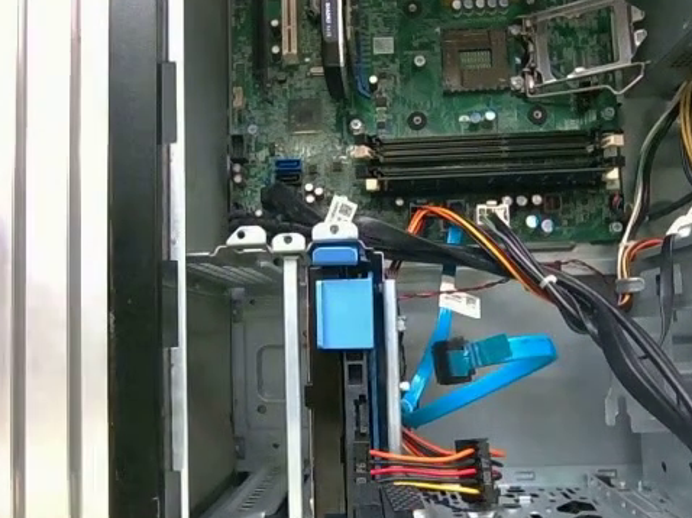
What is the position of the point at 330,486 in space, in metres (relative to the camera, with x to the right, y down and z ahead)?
(-0.006, 0.086, 0.213)

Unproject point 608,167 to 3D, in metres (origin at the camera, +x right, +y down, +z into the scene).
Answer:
(0.152, -0.053, 0.335)

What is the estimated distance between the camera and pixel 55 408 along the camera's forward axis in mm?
379

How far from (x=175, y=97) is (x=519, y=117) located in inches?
8.95

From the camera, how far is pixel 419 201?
33.9 centimetres

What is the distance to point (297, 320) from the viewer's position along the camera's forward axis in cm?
22.0

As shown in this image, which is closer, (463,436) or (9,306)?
(463,436)

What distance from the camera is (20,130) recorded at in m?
0.41

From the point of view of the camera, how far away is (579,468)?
13.80 inches

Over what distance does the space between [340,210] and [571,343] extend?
181 mm

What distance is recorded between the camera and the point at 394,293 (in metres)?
0.23

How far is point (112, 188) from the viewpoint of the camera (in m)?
0.21

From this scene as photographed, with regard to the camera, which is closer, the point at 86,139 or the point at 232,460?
the point at 232,460

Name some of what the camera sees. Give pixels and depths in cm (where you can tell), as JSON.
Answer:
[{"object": "disk", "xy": [343, 372], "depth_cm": 21.9}, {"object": "blue data cable", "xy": [479, 362]}]

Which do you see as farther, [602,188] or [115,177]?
[602,188]

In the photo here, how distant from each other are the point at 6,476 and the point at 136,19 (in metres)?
0.32

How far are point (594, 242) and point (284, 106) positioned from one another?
0.21m

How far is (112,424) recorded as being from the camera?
20.0 centimetres
